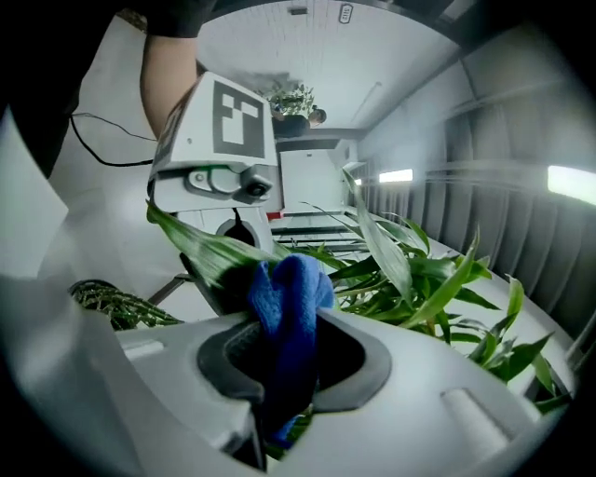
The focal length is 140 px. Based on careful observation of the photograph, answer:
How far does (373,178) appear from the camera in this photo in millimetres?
3745

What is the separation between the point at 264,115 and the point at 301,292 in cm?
14.1

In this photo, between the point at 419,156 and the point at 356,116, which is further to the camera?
the point at 356,116

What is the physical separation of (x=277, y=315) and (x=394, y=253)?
5.85 inches

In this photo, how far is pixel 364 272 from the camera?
237 mm

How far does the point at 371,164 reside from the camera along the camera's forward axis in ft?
12.18

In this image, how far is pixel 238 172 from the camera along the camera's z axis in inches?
4.08

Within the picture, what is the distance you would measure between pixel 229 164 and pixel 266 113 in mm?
60

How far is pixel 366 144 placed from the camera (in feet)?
11.82

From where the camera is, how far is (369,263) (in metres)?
0.24

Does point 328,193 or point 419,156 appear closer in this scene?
point 419,156

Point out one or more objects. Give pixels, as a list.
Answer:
- blue cloth (291,292)

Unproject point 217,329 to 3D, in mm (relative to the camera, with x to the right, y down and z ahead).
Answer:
(-45, 50, 62)

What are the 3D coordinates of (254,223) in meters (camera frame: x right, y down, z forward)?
(-0.045, -0.015, 0.139)

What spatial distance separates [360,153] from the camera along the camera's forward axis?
13.280ft

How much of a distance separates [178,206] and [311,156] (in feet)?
20.52

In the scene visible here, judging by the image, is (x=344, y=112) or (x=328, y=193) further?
(x=328, y=193)

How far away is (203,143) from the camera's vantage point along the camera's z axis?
0.210 ft
